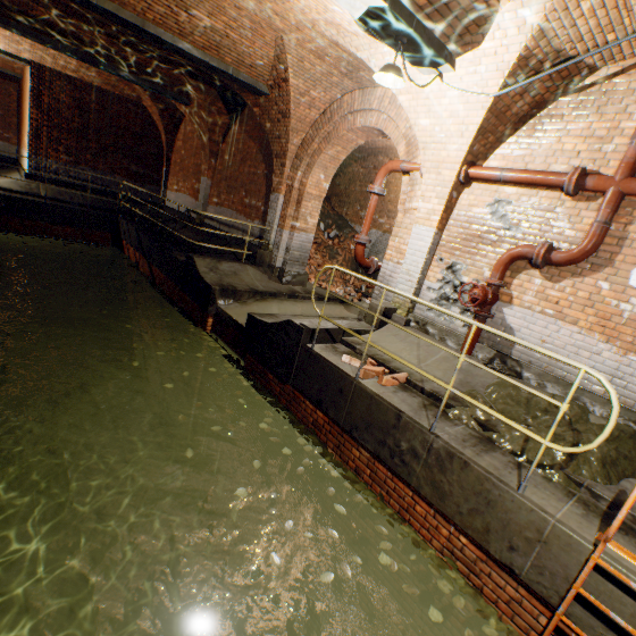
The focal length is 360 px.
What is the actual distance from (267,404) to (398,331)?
2735 millimetres

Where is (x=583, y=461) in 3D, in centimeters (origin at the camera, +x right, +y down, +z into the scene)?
(280, 152, 374)

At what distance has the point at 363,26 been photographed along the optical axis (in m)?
5.29

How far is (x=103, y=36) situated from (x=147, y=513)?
11.5m

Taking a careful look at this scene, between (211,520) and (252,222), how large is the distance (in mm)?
8197

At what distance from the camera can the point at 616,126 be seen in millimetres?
4722

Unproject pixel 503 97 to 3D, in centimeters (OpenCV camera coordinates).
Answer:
(258, -304, 516)

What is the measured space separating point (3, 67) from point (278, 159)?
1556 cm

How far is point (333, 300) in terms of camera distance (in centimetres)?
1052

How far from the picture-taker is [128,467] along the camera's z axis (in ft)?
28.7

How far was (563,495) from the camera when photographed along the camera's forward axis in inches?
136

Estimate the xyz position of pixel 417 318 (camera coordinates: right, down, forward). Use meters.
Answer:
(1.84, 0.03, 6.70)

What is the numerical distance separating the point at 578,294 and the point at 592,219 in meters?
0.99

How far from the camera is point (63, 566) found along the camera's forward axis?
650 cm

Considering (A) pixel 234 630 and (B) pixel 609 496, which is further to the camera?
(A) pixel 234 630

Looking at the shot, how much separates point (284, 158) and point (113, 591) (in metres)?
9.95

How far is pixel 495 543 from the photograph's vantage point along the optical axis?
3.37 metres

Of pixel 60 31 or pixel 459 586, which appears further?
pixel 60 31

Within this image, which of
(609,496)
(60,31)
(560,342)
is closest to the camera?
(609,496)

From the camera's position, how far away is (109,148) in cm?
1546

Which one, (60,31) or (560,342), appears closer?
(560,342)

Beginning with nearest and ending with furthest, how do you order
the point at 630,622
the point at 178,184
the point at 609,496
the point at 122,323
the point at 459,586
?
the point at 630,622
the point at 609,496
the point at 459,586
the point at 122,323
the point at 178,184

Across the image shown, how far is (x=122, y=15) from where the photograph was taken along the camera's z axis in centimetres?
674
